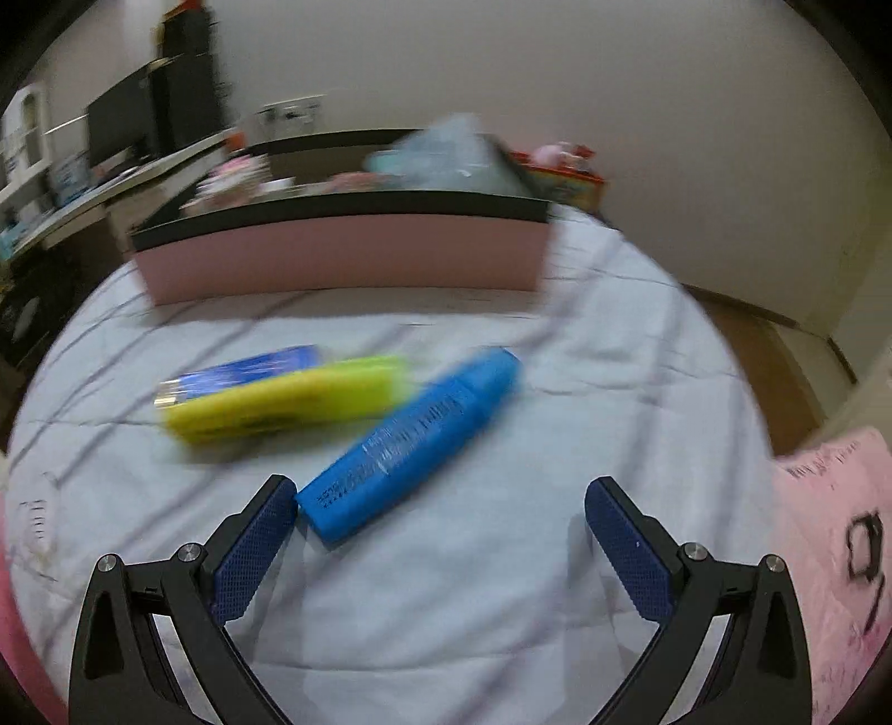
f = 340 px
Q1. Would the blue marker at x=412, y=440 be too wide to fit between fingers spread 10 millimetres apart?
Options: Yes | No
A1. Yes

Q2. Determine whether the yellow marker at x=290, y=402 must move left or right to become horizontally centred in the image.
Options: left | right
A2. right

